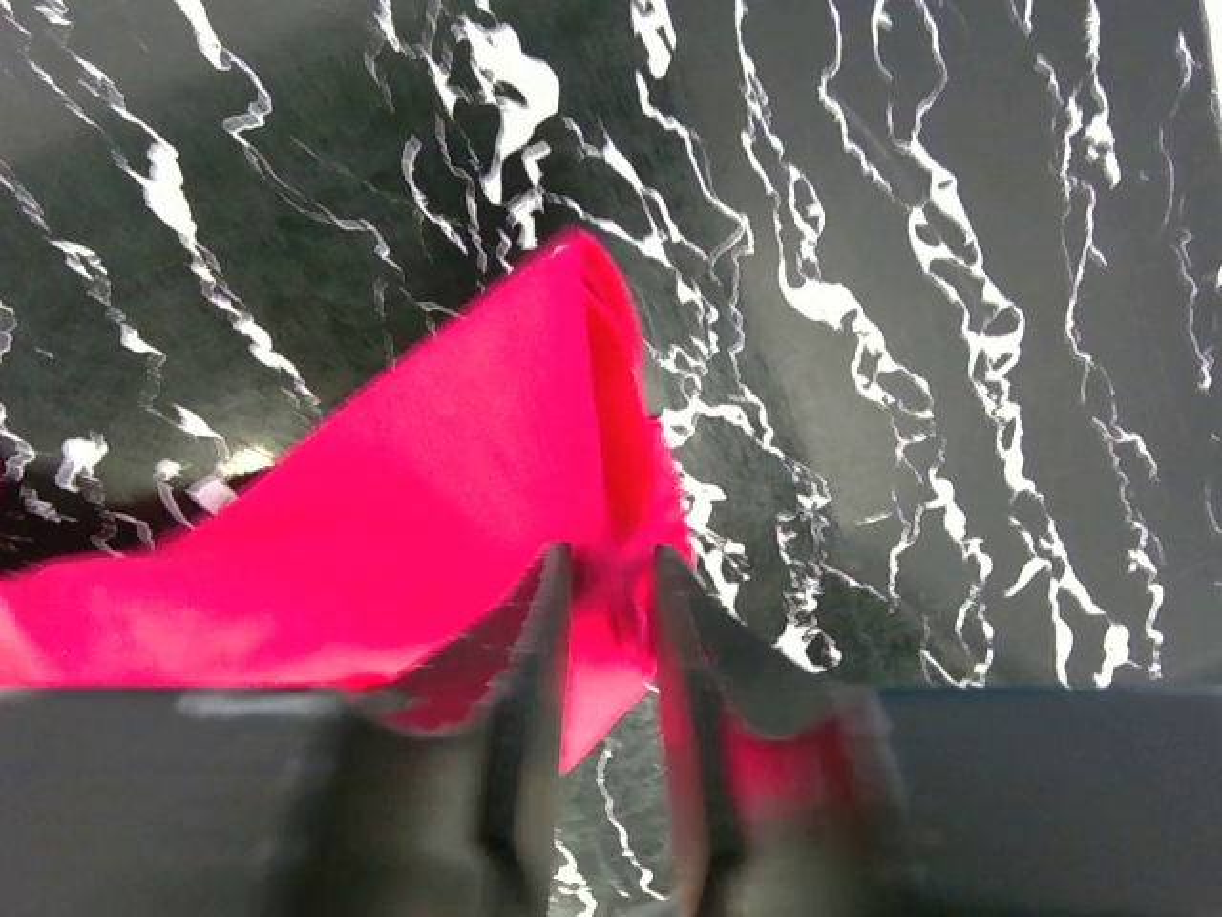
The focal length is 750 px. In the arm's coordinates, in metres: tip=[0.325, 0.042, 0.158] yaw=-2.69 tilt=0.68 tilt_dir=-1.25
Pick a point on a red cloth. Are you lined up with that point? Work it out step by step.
Red cloth: pixel (461, 419)
Where the gripper would land if lowered straight down: (574, 443)
Error right in the image ≈ -0.041 m
Error up in the image ≈ 0.013 m
Image right, in the arm's axes = (cos(yaw), sin(yaw)) = (cos(-2.69), sin(-2.69)) = (-0.900, -0.436)
Image up, in the arm's axes = (-sin(yaw), cos(yaw)) = (0.436, -0.900)
Move = error right × image right + error up × image up = -0.041 × (-0.900, -0.436) + 0.013 × (0.436, -0.900) = (0.043, 0.006) m
Target = tip + move = (0.325, 0.042) + (0.043, 0.006) = (0.368, 0.048) m
Distance to move = √(0.043² + 0.006²) = 0.043 m
Lined up (within 0.02 m)? 0.043 ≥ 0.02, so no
